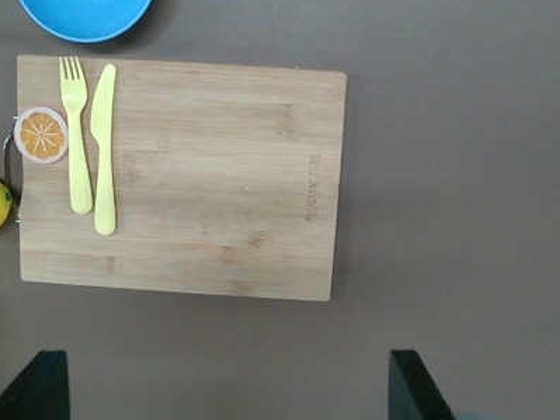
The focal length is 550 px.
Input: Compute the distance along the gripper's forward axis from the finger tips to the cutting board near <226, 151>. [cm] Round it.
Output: 39 centimeters
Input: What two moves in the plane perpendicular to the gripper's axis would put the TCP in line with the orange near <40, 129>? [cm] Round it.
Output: 22 centimeters left / 6 centimeters up
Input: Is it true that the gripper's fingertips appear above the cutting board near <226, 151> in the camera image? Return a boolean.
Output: false
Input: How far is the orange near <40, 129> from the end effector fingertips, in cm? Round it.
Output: 45 centimeters
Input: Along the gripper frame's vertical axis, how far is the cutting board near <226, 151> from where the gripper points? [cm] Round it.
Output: 3 centimeters up
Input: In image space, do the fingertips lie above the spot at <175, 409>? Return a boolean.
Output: true
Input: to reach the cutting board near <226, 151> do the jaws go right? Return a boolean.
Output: false
